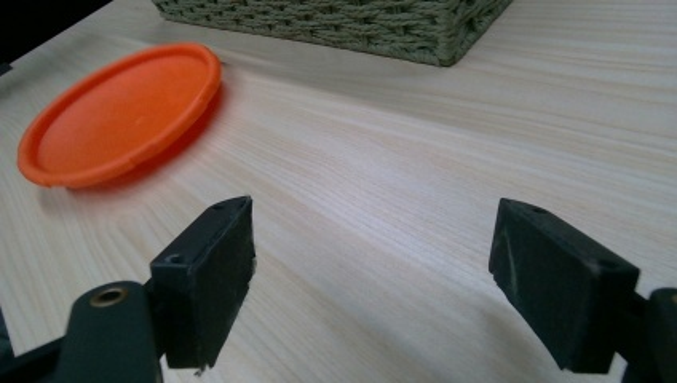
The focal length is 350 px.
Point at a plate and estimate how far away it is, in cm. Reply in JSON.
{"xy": [120, 115], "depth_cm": 26.8}
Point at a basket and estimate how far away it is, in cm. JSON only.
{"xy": [360, 24], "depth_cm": 21.7}
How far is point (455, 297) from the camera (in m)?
0.121
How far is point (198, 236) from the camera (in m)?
0.073
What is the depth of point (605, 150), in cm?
13.7
